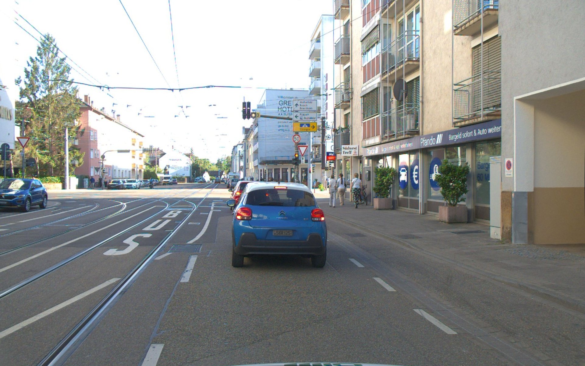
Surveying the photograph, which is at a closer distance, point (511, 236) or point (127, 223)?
point (511, 236)

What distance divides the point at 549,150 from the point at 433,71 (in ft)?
26.8

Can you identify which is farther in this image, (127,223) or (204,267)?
(127,223)

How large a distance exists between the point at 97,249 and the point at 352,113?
829 inches

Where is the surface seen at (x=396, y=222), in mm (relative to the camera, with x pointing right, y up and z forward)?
(3298, -1343, 16422)

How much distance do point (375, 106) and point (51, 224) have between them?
14800 mm

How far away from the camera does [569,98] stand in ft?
36.3

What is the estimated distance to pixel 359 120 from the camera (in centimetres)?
2842

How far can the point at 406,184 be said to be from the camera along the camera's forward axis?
847 inches

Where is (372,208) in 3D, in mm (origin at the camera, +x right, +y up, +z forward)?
(3618, -1288, 23730)

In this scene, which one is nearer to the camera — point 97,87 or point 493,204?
point 493,204

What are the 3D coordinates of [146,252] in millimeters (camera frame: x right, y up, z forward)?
(-3181, -1445, 10347)

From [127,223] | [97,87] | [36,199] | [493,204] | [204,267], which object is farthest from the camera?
[36,199]

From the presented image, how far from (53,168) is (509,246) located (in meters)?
68.5

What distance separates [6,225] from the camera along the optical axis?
1756cm

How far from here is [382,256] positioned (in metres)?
10.4

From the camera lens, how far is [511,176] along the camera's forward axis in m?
11.1

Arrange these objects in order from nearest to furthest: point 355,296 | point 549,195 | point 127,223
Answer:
point 355,296
point 549,195
point 127,223

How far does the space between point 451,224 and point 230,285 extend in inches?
394

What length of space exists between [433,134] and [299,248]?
10.7m

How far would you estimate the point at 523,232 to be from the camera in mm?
10835

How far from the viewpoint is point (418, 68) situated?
19932 mm

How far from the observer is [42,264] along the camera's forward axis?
895 cm
